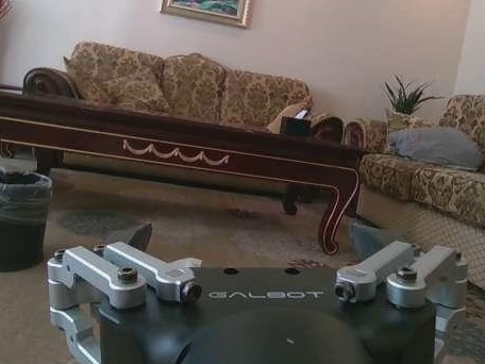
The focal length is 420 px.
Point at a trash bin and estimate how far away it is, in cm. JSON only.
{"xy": [10, 201], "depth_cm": 120.8}
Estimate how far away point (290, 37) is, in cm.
391.1
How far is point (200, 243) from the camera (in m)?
1.77
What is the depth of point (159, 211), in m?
2.19
